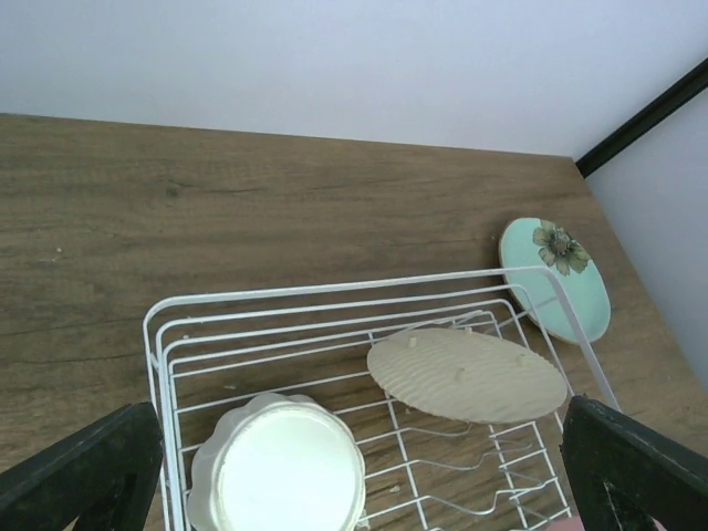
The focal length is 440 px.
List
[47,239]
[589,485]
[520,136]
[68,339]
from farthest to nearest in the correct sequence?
1. [520,136]
2. [47,239]
3. [68,339]
4. [589,485]

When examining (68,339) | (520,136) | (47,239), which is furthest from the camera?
(520,136)

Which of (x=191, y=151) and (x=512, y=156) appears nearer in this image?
(x=191, y=151)

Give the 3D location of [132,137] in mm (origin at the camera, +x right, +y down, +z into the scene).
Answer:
(-245, -142, 466)

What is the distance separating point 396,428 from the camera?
1.425 ft

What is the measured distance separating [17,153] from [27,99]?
0.180 feet

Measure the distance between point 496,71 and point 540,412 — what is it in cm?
44.2

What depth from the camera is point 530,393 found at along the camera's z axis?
0.349m

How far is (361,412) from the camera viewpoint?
1.408 feet

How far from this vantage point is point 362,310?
19.08 inches

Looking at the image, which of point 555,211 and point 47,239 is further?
point 555,211

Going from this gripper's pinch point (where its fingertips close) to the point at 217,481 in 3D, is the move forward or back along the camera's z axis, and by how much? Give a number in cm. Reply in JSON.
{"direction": "forward", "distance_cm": 20.4}

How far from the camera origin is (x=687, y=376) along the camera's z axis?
67.2 centimetres

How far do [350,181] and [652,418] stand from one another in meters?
0.530

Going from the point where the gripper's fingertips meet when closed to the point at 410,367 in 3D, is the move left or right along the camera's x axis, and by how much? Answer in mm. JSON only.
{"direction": "right", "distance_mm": 45}

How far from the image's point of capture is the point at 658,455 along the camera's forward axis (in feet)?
0.216

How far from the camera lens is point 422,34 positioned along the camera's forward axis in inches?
18.90

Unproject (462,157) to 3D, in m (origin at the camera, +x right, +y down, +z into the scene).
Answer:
(0.168, -0.179, 0.694)

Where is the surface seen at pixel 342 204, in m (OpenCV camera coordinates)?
(-0.020, -0.082, 0.545)

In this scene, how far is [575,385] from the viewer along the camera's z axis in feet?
1.857

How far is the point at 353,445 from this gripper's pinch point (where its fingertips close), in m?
0.272

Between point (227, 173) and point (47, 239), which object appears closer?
point (47, 239)

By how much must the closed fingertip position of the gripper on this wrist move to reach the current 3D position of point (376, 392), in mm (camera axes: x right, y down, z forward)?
(18, 92, 351)

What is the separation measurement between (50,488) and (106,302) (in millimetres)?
363

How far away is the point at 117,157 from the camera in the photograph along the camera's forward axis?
447 millimetres

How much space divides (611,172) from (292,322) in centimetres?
72.2

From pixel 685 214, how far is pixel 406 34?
58.6cm
